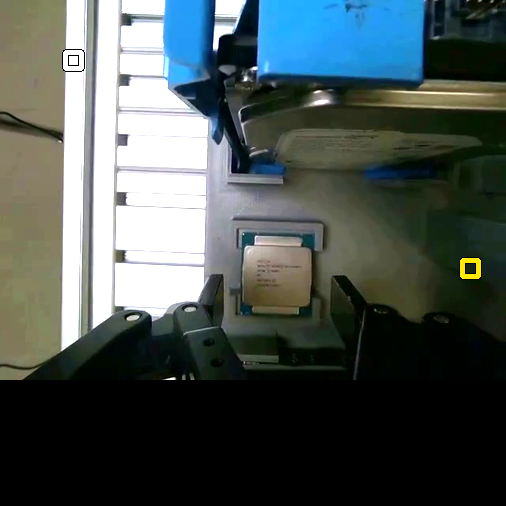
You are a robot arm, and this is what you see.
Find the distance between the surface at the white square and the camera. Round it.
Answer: 20 cm
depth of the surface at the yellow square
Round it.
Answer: 15 cm
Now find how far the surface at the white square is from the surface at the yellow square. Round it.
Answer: 26 cm
